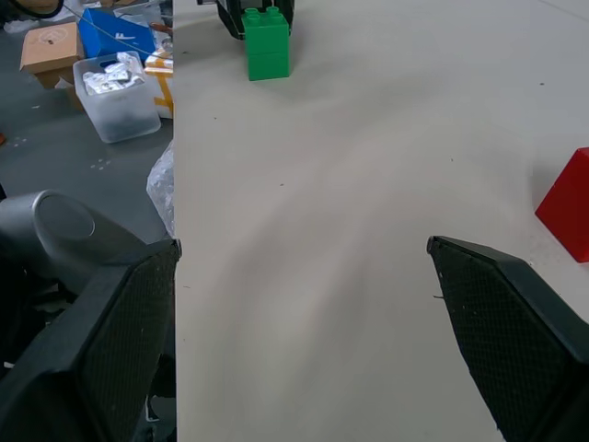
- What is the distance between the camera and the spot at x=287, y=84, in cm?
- Roughly 28.6 centimetres from the viewpoint.
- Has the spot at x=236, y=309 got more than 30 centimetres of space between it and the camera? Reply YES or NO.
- NO
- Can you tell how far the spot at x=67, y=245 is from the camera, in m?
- Somewhere near 0.351 metres.
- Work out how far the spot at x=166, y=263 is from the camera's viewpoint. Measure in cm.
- Depth: 9.1 centimetres.
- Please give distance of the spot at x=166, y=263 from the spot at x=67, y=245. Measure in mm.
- I'd say 319 millimetres.
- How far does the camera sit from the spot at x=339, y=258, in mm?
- Around 165 millimetres.
